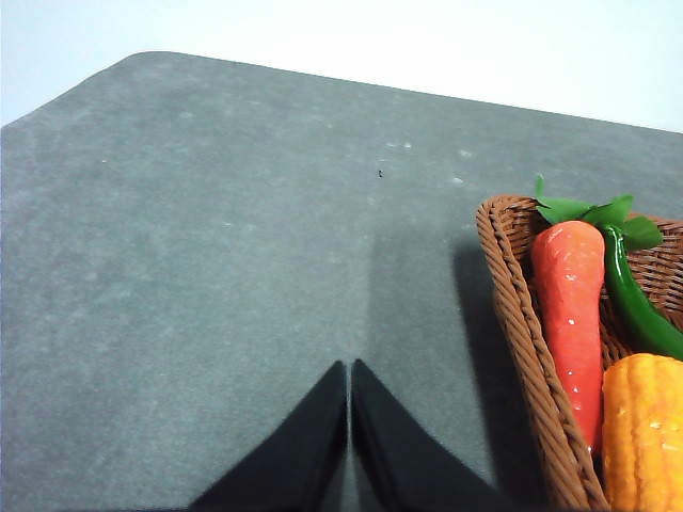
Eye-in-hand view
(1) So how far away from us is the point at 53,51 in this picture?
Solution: 701 millimetres.
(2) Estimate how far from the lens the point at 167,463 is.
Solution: 215 millimetres.
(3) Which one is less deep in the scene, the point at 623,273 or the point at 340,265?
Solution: The point at 623,273.
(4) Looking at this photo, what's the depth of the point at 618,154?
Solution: 615 millimetres.
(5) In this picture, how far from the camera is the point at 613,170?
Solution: 570 millimetres.
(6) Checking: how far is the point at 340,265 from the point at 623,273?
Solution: 184 millimetres.
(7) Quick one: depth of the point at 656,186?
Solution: 548 millimetres.
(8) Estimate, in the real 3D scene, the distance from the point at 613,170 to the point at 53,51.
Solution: 773 millimetres.
